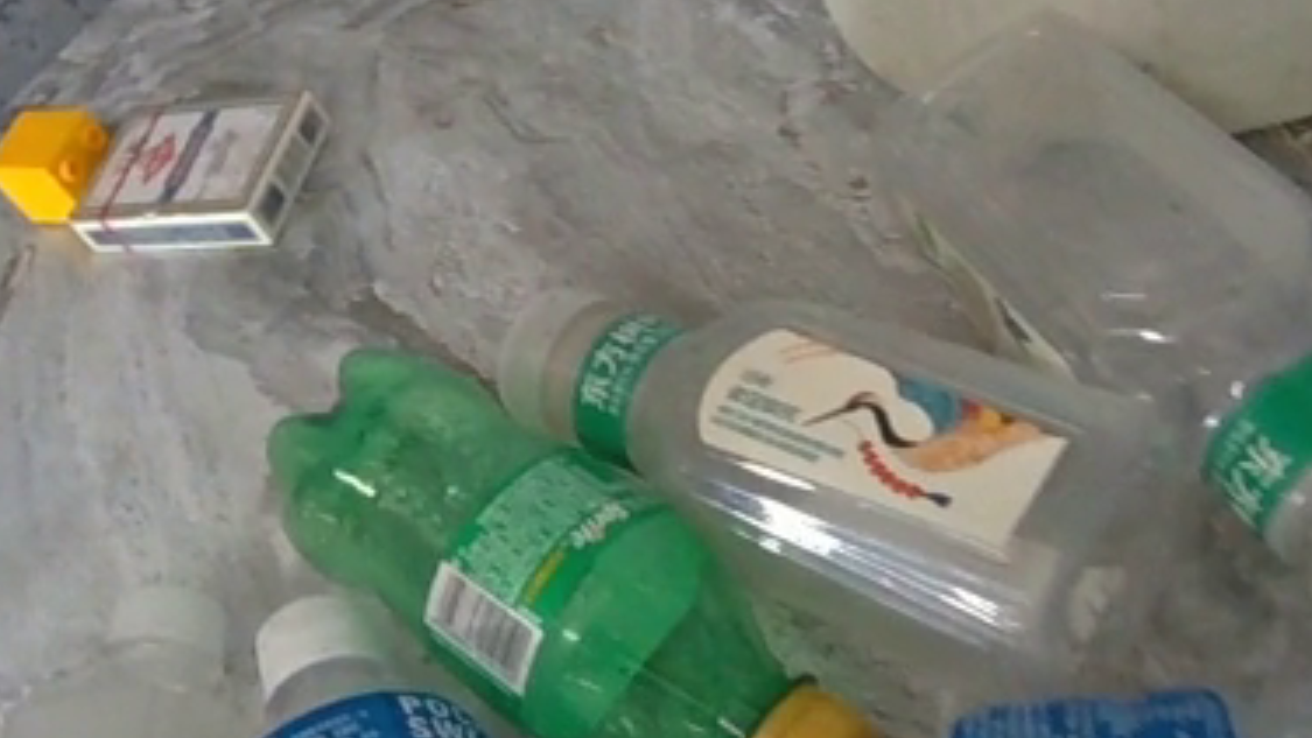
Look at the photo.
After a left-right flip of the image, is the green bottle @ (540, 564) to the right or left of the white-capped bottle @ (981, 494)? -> Right
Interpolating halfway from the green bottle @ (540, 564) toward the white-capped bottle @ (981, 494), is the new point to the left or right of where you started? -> Right
